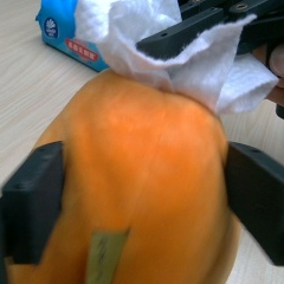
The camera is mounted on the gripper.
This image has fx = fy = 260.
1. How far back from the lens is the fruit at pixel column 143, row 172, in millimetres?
80 millimetres.
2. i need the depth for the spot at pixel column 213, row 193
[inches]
3 inches.
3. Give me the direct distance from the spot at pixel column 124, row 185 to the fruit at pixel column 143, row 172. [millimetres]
7 millimetres.
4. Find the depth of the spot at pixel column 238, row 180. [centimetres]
9 centimetres.
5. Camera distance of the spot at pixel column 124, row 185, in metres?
0.08 metres.
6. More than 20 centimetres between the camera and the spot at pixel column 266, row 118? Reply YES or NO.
YES.
